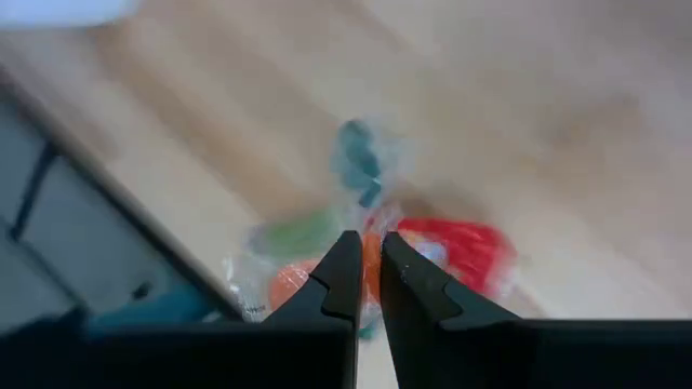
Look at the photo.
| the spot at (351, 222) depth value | 188 millimeters |
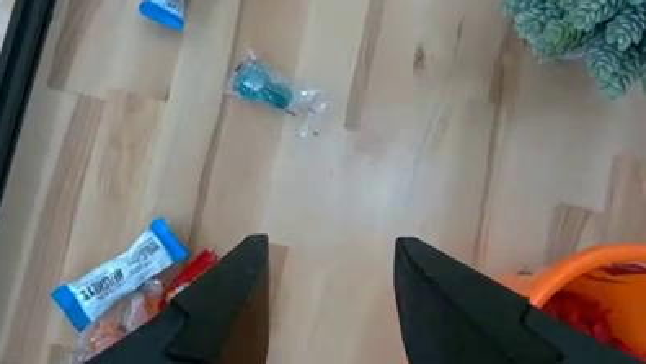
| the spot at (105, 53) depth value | 376 millimeters |
